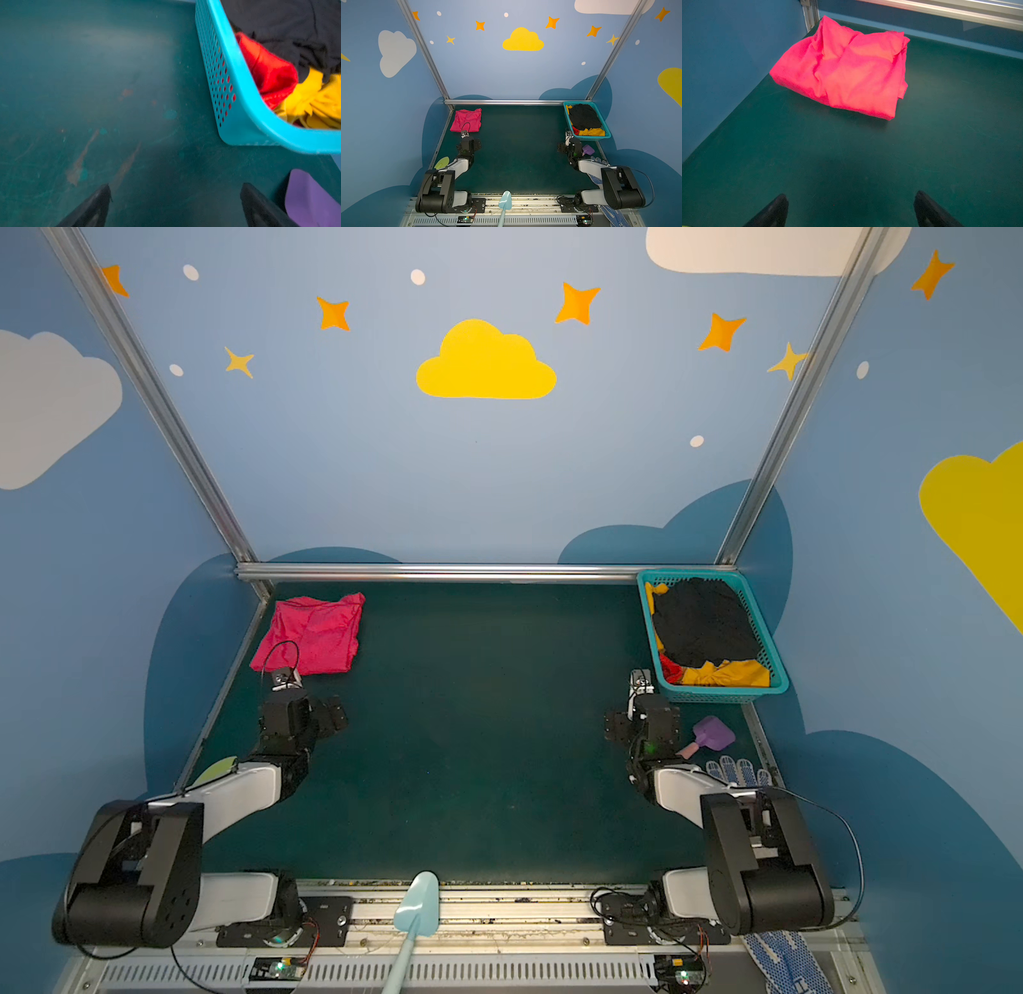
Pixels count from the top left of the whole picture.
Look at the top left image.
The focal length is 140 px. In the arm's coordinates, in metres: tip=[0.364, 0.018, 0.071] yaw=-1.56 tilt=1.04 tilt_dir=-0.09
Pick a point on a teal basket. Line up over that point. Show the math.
Teal basket: pixel (241, 101)
Spot straight below the gripper: (161, 200)
Gap right in the picture ≈ 0.039 m
Gap up in the picture ≈ 0.046 m
Picture right, in the arm's axes = (cos(yaw), sin(yaw)) = (cos(-1.56), sin(-1.56)) = (0.011, -1.000)
Picture up, in the arm's axes = (-sin(yaw), cos(yaw)) = (1.000, 0.011)
Move = gap right × picture right + gap up × picture up = 0.039 × (0.011, -1.000) + 0.046 × (1.000, 0.011) = (0.046, -0.038) m
New position = tip + move = (0.364, 0.018) + (0.046, -0.038) = (0.410, -0.020) m
Length of the move = √(0.046² + (-0.038)²) = 0.060 m
Lined up before the move (within 0.02 m)? 0.060 ≥ 0.02, so no
